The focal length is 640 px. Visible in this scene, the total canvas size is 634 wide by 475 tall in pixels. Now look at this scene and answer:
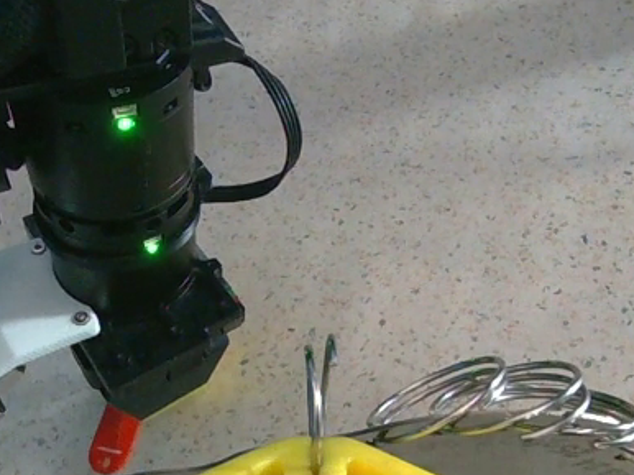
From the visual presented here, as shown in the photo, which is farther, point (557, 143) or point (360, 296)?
point (557, 143)

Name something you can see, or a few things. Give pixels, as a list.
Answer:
- keyring (554,413)

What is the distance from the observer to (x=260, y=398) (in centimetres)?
31.9

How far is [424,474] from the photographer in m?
0.08

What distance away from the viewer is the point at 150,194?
0.20 meters

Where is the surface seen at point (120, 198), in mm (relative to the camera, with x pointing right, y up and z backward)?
(-62, 12, -201)

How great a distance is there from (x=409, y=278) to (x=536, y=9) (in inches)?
8.80

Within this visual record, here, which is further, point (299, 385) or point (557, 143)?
point (557, 143)

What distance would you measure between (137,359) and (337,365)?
11.1 centimetres

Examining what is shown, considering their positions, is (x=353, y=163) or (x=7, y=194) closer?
(x=353, y=163)

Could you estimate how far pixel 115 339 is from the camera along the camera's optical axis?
24.4cm

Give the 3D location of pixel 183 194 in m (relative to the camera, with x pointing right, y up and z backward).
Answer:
(-0.046, 0.015, -0.219)

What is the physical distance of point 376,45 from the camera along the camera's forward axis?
0.46 m

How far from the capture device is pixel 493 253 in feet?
1.09

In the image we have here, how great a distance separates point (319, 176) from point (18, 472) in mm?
234

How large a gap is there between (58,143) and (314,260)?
196 mm

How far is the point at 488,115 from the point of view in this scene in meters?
0.39

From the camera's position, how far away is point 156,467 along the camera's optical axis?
31.2 centimetres
